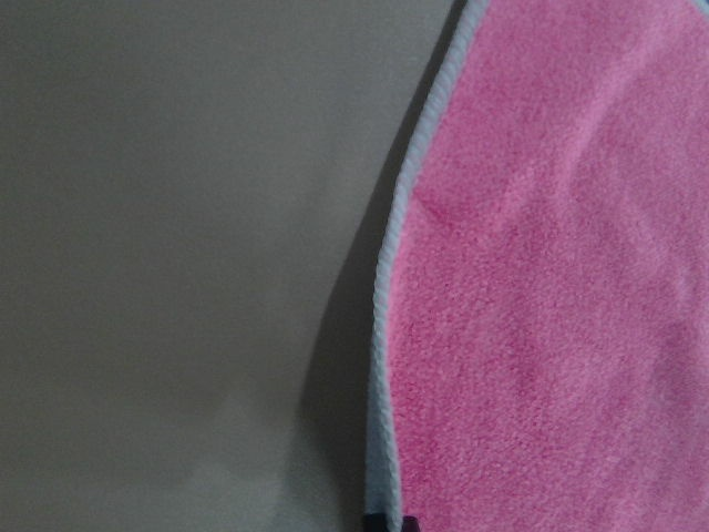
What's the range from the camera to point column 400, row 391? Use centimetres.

18.7

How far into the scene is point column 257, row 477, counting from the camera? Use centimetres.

17.6

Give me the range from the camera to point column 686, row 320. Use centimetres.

24.0

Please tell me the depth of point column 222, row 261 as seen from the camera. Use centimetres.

16.5

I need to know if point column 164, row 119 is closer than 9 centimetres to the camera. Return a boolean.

False

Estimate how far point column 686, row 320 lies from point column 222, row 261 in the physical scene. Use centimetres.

19.8

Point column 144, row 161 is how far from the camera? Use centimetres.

15.4

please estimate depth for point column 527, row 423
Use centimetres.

20.8

